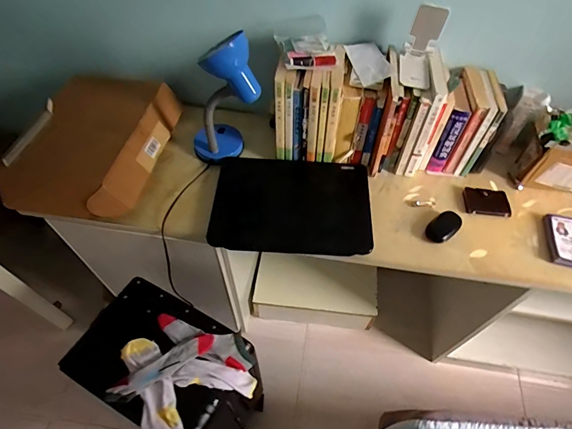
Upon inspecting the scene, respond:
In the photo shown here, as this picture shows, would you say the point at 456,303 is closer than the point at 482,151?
No

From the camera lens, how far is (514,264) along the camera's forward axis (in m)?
0.80

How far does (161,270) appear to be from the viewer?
94.3 cm

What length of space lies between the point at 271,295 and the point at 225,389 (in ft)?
1.96

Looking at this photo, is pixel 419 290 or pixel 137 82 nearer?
pixel 137 82

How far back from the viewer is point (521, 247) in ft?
2.71

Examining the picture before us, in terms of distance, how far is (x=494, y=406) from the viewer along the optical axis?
1.31 meters

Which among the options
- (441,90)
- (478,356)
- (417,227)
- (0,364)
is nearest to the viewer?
(441,90)

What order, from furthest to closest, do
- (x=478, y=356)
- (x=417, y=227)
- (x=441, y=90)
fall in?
(x=478, y=356) > (x=417, y=227) > (x=441, y=90)

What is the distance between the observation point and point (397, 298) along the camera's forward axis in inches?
53.72

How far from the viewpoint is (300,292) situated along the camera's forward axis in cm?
134.6

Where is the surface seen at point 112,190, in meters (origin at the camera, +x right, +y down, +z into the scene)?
(-0.362, -0.049, 0.793)

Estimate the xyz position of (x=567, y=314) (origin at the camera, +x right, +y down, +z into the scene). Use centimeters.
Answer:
(88.8, 31.5, 112.6)

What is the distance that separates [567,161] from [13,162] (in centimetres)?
122.0

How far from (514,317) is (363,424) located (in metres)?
0.62

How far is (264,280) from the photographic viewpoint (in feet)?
4.37

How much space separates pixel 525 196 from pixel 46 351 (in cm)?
195.4

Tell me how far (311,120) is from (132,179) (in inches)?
16.47

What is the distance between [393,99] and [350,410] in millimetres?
1044

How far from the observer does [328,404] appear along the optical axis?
1271mm

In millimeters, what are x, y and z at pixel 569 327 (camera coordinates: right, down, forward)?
(939, 375, 1180)

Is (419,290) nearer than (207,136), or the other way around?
(207,136)

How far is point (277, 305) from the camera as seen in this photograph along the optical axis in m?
1.35
